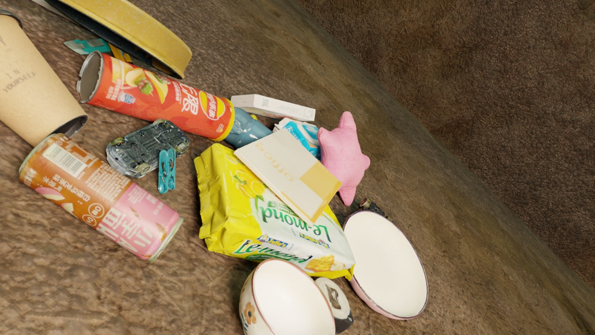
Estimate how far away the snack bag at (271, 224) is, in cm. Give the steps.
Edges: (197, 182), (352, 274)
Actual size: about 25.0 cm
Size in pixels = sqrt((352 - 197)^2 + (274 - 182)^2) = 180 px
Focal length: about 430 px
Distance from the camera = focal length * actual size / size in pixels = 430 * 25.0 / 180 = 59.7 cm
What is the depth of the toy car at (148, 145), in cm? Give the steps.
Edges: (111, 166), (180, 128)
Actual size: about 10.0 cm
Size in pixels = sqrt((180 - 111)^2 + (166 - 128)^2) = 79 px
Distance from the camera = focal length * actual size / size in pixels = 430 * 10.0 / 79 = 54.4 cm
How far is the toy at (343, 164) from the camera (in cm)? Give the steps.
Edges: (320, 127), (351, 204)
Actual size: about 16.4 cm
Size in pixels = sqrt((351 - 320)^2 + (204 - 127)^2) = 83 px
Distance from the camera = focal length * actual size / size in pixels = 430 * 16.4 / 83 = 85.0 cm
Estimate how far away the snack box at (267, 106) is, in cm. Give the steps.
Edges: (230, 98), (315, 117)
Actual size: about 17.5 cm
Size in pixels = sqrt((315 - 230)^2 + (117 - 98)^2) = 87 px
Distance from the camera = focal length * actual size / size in pixels = 430 * 17.5 / 87 = 86.5 cm
